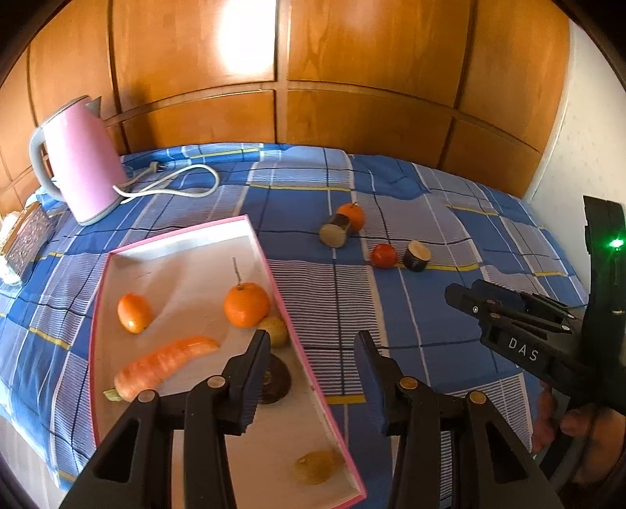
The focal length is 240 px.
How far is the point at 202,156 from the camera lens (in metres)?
0.442

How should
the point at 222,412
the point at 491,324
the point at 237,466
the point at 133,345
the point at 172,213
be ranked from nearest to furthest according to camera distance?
1. the point at 222,412
2. the point at 491,324
3. the point at 237,466
4. the point at 133,345
5. the point at 172,213

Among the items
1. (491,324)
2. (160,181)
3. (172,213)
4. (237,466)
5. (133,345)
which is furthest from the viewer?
(160,181)

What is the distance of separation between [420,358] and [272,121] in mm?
486

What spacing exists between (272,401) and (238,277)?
0.135 m

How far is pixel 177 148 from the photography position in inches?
16.52

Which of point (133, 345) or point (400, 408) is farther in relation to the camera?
point (133, 345)

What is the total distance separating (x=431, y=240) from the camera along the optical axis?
1.049ft

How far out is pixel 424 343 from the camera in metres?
0.211

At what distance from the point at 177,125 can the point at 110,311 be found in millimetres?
420

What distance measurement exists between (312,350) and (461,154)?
58.2cm

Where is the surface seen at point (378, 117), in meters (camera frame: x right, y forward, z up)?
(0.142, 0.415, 0.327)

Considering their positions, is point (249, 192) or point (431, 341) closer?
point (431, 341)

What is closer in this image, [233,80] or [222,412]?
[222,412]

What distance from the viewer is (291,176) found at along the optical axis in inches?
15.24

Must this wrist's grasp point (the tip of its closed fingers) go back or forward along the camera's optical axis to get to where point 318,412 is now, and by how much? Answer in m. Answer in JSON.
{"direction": "forward", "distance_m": 0.029}

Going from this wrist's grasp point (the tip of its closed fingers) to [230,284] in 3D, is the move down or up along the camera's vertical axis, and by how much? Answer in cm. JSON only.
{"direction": "up", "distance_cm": 2.3}

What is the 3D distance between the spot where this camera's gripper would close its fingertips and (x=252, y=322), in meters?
0.080

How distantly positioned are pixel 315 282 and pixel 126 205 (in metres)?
0.385

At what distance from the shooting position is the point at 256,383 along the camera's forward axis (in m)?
0.085

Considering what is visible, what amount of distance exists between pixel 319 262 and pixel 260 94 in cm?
37.1

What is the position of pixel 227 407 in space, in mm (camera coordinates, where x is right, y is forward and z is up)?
(-27, 67, -44)

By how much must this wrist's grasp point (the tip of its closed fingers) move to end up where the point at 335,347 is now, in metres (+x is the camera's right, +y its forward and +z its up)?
(0.022, 0.076, -0.032)

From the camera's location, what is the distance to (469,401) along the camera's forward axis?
0.061m

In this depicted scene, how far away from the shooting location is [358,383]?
0.602 ft

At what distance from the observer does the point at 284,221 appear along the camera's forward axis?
320 mm

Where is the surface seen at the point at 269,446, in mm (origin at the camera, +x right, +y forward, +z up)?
(-31, 144, -130)
